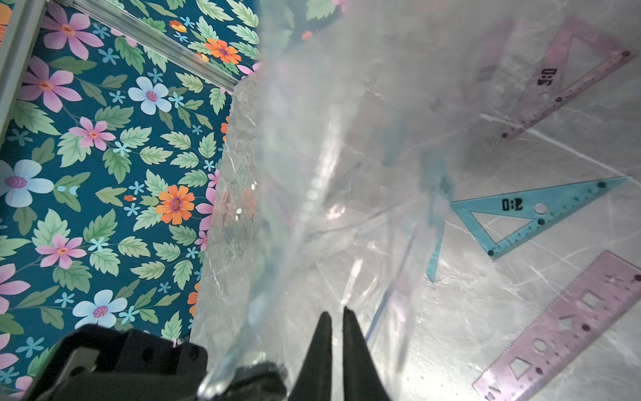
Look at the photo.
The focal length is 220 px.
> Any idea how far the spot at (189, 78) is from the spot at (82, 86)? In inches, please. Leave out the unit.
9.2
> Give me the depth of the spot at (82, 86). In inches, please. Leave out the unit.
19.9
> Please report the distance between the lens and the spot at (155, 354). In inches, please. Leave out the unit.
5.0
